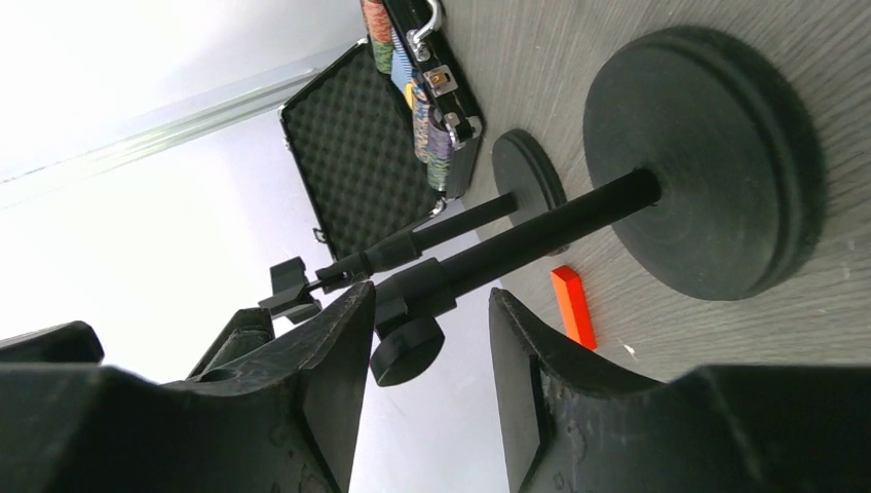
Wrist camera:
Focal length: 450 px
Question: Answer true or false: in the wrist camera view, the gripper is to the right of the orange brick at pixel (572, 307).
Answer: false

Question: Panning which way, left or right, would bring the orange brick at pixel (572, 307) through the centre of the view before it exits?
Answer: right

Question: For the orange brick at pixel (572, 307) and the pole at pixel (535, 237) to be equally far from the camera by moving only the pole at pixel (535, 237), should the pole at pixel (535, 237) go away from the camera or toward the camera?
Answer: away from the camera

